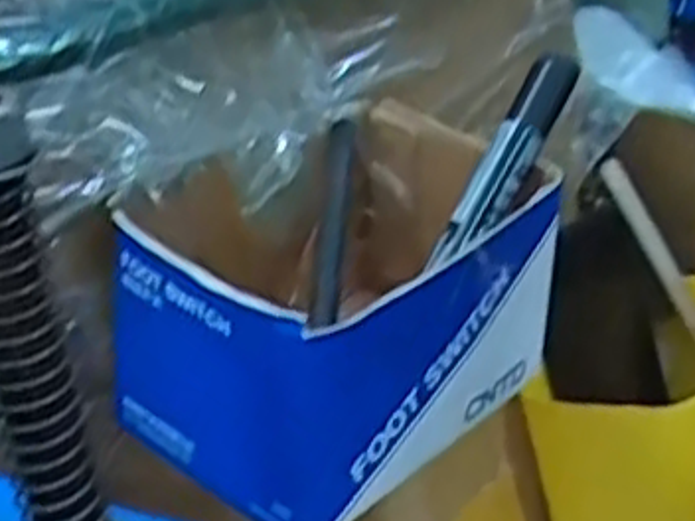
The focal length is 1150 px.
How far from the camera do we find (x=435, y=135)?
376 mm

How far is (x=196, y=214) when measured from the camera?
1.136 feet

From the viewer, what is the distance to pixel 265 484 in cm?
30.5

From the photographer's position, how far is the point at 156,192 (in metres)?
0.336

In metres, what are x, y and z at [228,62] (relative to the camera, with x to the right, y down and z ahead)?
(-0.038, -0.063, 0.367)

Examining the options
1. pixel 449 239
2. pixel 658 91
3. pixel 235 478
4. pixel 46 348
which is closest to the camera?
pixel 46 348

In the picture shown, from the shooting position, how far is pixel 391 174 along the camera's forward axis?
39.4 cm

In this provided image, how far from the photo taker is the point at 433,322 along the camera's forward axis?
12.27 inches

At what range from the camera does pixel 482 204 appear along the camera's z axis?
1.100 feet

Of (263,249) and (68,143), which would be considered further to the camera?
(263,249)

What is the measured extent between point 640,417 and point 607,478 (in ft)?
0.112

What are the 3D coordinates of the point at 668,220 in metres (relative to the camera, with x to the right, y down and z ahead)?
(0.172, -0.022, 0.614)

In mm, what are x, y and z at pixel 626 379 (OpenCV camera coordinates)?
(143, 61, 587)

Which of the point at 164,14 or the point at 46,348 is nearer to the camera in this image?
the point at 46,348

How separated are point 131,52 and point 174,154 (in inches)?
1.26

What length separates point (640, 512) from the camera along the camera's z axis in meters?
0.488

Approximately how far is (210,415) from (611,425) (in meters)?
0.224

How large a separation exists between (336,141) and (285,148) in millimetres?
20

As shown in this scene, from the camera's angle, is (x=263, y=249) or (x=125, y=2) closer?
(x=125, y=2)

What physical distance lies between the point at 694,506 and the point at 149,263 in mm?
282

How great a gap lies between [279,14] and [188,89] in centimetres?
4.7

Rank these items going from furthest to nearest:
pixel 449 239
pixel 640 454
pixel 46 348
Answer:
pixel 640 454 → pixel 449 239 → pixel 46 348

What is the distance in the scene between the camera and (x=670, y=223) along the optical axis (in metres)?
0.614
